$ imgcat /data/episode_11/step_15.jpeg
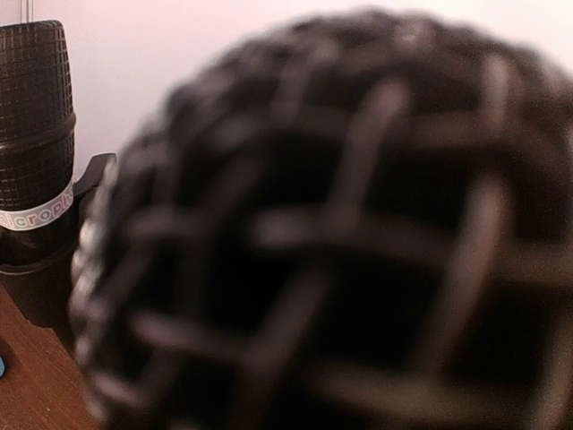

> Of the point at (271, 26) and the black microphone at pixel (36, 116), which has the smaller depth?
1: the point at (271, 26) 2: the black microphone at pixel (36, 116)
2
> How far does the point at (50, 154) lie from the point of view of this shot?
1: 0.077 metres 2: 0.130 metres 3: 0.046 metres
1
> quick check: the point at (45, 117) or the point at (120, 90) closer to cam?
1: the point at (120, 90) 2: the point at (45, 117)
2
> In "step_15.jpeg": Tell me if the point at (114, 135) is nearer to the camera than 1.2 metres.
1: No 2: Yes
2
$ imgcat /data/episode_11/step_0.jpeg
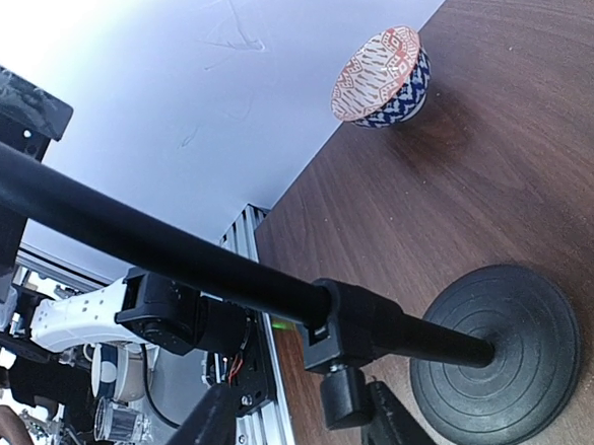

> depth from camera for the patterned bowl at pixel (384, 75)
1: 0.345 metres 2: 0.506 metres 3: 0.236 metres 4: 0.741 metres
1
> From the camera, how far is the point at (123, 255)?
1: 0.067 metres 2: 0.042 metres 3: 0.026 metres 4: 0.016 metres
1
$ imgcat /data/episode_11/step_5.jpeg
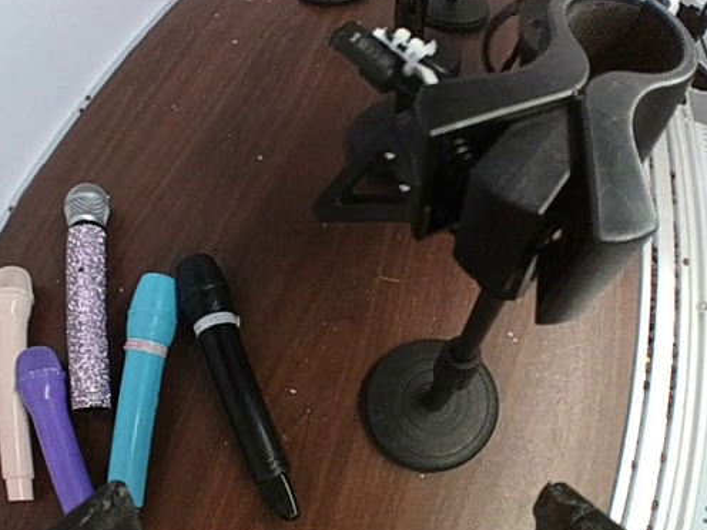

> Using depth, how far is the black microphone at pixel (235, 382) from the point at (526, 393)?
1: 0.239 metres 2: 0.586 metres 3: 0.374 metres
1
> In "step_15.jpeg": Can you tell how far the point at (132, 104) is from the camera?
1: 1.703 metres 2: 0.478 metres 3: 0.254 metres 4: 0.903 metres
2
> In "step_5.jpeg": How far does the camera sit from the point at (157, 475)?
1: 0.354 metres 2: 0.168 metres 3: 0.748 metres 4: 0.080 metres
1
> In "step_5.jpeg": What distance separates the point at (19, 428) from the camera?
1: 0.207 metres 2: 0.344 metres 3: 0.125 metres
2
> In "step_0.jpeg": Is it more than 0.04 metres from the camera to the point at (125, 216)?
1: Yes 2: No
1
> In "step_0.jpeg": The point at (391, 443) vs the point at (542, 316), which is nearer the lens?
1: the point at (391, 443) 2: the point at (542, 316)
1
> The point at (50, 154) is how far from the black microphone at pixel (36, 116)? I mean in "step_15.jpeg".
0.014 metres
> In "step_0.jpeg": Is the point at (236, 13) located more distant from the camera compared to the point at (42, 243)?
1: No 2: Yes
1
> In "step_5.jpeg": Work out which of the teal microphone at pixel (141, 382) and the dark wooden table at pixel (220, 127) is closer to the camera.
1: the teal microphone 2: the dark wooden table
1
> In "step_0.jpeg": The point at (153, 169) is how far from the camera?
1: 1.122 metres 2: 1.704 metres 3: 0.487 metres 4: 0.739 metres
3
